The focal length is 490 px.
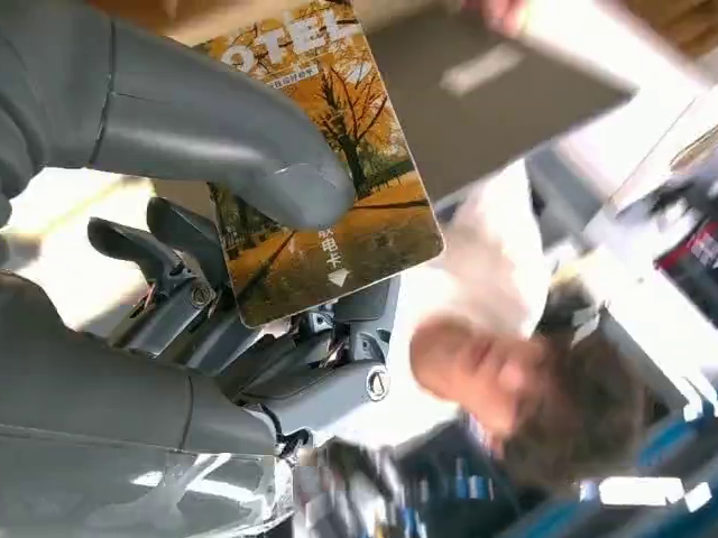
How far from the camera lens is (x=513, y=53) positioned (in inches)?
16.91

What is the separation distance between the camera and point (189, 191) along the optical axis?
1.273ft

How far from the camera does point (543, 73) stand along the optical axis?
405 millimetres

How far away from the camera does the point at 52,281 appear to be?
0.538m

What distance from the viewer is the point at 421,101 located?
40.7 cm

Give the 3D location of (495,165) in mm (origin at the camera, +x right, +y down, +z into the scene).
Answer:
(96, -73, 345)

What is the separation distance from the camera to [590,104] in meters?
0.370

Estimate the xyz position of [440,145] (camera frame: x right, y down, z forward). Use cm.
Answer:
(6.1, -9.3, 36.8)

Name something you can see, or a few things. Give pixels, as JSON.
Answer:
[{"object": "card", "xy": [380, 233]}]

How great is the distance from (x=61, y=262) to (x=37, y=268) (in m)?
0.024

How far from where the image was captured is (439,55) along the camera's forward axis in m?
0.446

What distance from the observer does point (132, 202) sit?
0.513 metres
